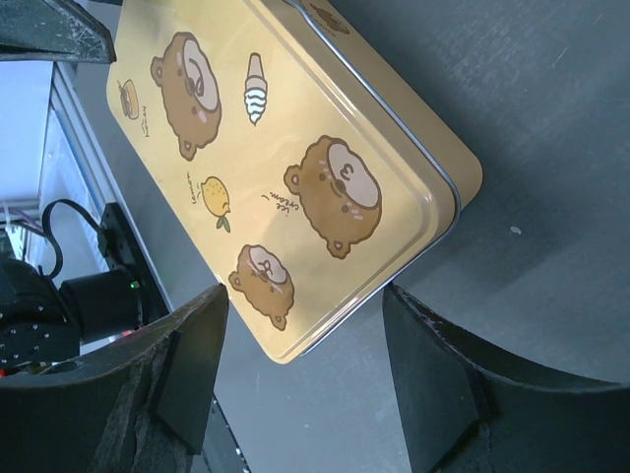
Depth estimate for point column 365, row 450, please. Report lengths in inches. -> About 9 inches
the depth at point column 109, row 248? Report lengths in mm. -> About 412 millimeters
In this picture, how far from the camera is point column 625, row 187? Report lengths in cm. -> About 12 centimeters
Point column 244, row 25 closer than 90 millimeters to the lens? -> No
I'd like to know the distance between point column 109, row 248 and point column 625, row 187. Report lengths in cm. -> About 43 centimeters
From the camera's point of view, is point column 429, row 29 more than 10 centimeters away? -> Yes
